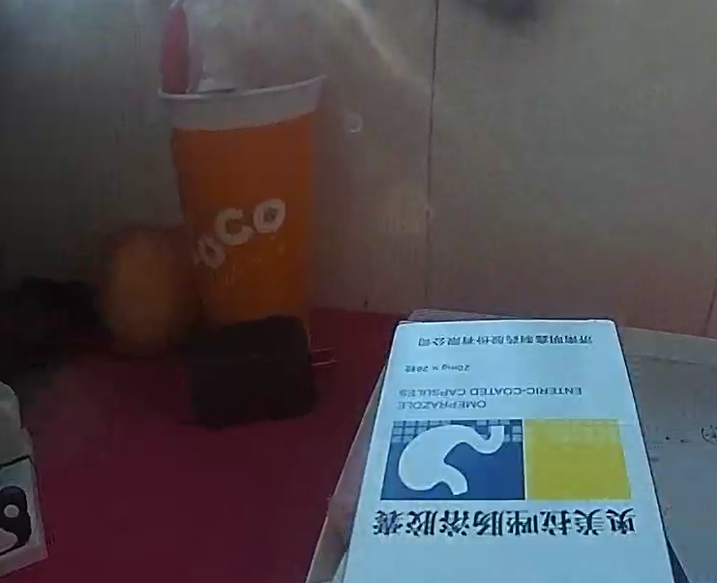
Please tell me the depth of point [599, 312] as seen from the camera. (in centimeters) 37.7 centimeters.
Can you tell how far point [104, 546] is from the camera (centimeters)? 24.6 centimeters.
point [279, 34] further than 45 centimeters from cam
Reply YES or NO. NO.
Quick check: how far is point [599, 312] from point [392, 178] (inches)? 6.5 inches.
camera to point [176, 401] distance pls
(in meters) 0.336 meters.
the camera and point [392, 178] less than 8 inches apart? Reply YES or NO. NO.
